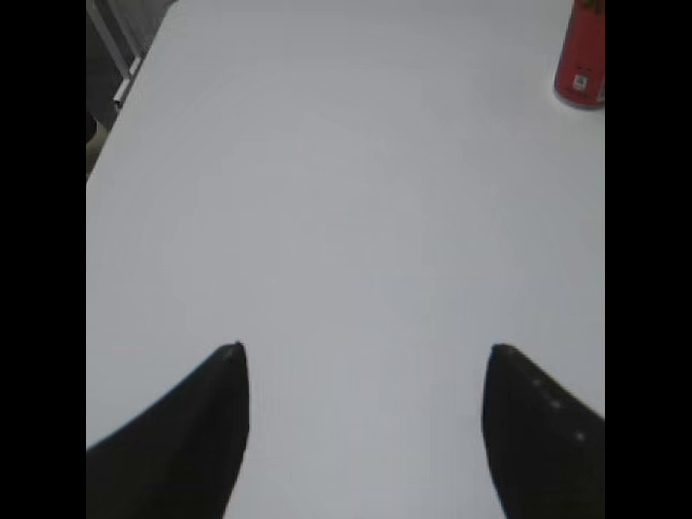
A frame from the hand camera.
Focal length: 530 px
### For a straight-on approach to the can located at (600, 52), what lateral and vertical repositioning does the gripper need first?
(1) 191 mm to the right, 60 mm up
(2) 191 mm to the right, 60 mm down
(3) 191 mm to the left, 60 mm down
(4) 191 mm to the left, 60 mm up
1

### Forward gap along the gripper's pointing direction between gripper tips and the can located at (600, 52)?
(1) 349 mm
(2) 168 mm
1

